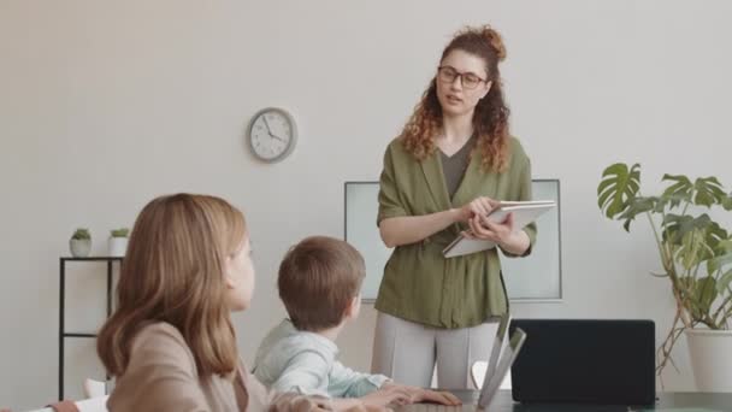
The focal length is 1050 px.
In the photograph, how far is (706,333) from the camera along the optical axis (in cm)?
439

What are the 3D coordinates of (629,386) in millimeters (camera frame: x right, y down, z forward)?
(525, 359, 2105)

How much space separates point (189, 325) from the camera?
1.53 metres

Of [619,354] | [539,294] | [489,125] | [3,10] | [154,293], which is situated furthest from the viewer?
[3,10]

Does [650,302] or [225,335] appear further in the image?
[650,302]

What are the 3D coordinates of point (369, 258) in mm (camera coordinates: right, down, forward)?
(14, 241, 4863)

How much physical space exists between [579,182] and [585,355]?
2.91m

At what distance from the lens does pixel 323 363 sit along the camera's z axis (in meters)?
2.11

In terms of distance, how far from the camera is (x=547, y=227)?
4.79m

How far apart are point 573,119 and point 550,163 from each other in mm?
229

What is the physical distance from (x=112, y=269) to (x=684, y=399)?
3857 mm

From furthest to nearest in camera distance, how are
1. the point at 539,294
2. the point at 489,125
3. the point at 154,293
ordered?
the point at 539,294
the point at 489,125
the point at 154,293

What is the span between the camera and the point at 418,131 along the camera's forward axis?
3.00 metres

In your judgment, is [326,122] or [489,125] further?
[326,122]

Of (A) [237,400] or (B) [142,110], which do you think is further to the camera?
(B) [142,110]

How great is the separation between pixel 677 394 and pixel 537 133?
2.80 meters

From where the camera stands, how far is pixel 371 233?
16.0 feet

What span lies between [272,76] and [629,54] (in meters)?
1.73

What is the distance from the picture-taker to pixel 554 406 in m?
2.07

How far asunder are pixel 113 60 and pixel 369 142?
146cm

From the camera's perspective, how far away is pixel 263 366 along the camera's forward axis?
2.13 meters

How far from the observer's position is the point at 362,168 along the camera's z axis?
5145 millimetres

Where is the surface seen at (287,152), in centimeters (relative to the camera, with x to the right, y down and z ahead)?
(-39, -27, 524)
